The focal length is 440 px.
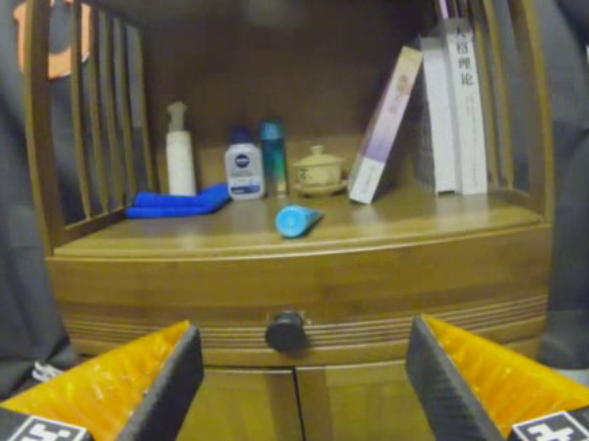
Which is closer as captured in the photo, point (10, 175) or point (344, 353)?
point (344, 353)

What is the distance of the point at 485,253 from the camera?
39.4cm

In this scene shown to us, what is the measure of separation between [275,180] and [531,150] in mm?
439

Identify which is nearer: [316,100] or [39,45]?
[39,45]

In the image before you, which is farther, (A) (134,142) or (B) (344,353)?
(A) (134,142)

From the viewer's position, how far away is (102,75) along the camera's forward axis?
2.107 feet

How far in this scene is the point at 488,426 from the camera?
8.2 centimetres

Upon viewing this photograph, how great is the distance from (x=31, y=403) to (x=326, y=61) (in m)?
0.726

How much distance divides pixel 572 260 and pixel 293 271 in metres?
0.911

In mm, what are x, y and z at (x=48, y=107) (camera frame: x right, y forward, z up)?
(-284, 425, 136)

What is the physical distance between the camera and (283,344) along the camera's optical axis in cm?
39.5

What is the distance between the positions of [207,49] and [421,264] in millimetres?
574

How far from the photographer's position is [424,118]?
58.8cm

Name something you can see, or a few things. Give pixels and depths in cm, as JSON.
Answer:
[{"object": "white spray bottle", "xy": [179, 157], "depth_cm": 71.3}, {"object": "drawer", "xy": [186, 298], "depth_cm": 43.4}, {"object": "cabinet", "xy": [294, 298], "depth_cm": 42.3}, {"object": "little lidded ceramic pot", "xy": [317, 169], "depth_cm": 66.7}, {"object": "countertop", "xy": [400, 215], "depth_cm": 49.9}]

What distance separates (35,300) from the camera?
1.146 metres

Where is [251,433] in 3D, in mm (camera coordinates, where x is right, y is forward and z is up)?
(-52, 464, -299)

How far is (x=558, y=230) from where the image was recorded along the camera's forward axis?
968 mm

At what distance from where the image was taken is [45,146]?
42.7 centimetres
